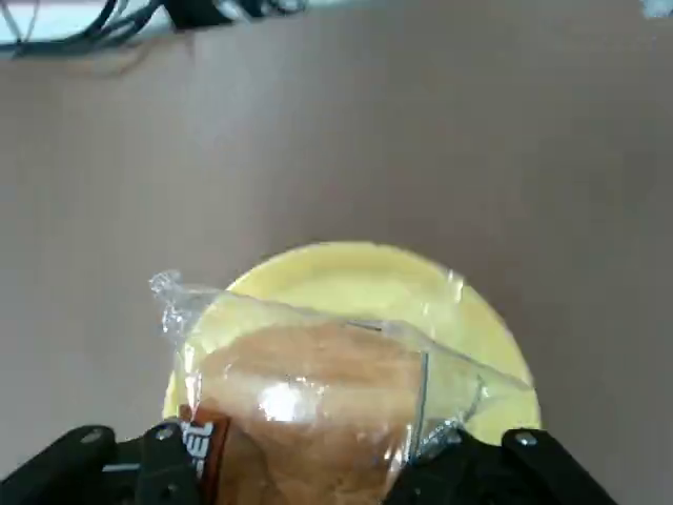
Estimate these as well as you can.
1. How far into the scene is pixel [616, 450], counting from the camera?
8.1 inches.
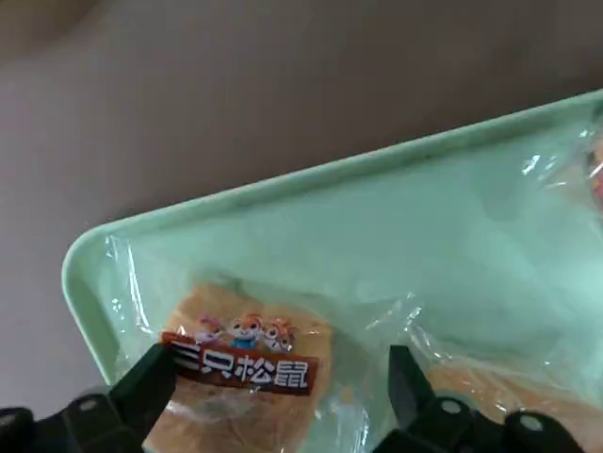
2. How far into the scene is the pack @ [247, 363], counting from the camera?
5.6 inches.
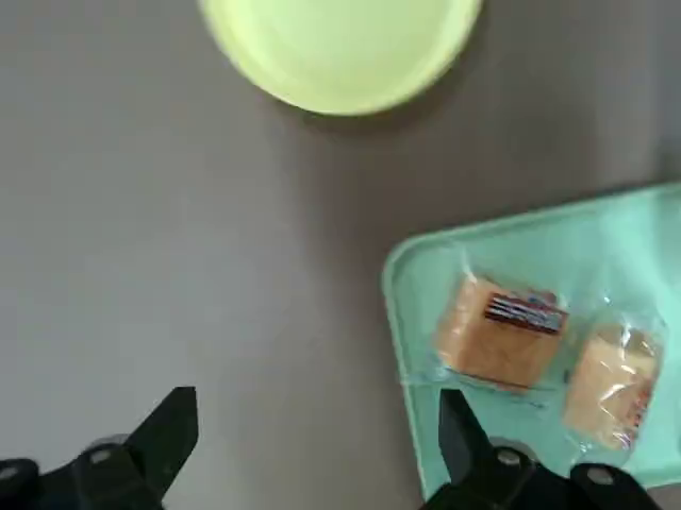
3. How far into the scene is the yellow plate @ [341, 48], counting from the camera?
11.5 inches.
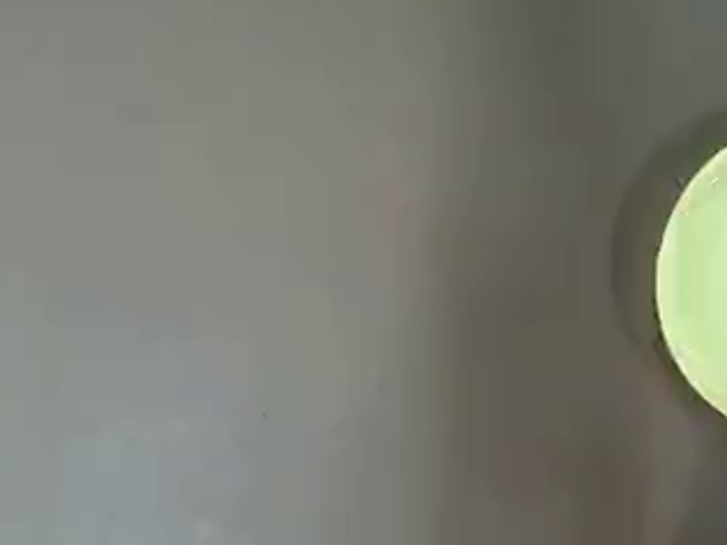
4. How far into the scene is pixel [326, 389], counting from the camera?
20.8 inches.
